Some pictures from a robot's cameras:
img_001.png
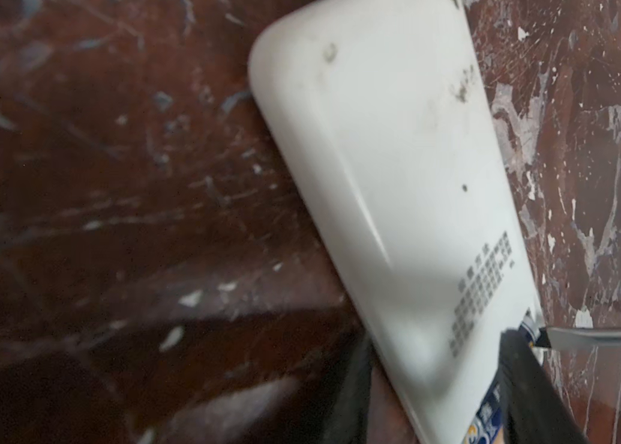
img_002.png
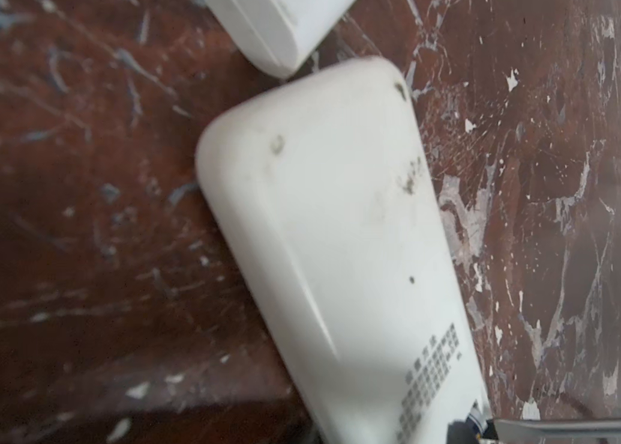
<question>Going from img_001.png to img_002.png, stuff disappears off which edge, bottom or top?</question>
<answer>bottom</answer>
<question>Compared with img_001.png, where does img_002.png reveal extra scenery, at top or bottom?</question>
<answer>top</answer>
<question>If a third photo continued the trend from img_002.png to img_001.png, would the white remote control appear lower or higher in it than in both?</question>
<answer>higher</answer>
